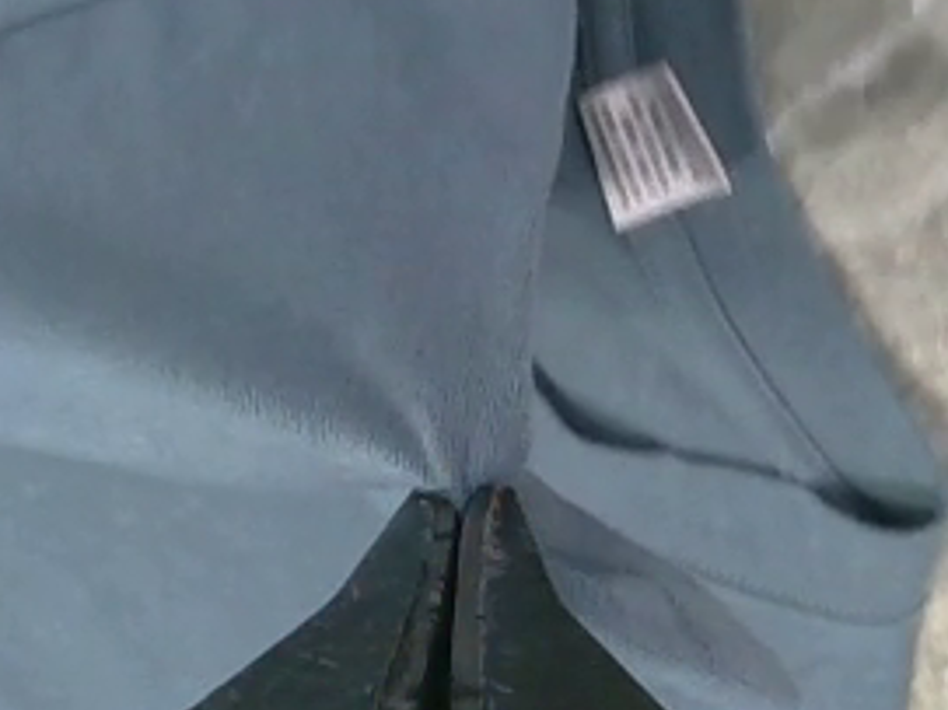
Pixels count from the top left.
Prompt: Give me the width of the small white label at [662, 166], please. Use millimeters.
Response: 22 mm

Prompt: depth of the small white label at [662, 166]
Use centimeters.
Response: 27.2 cm

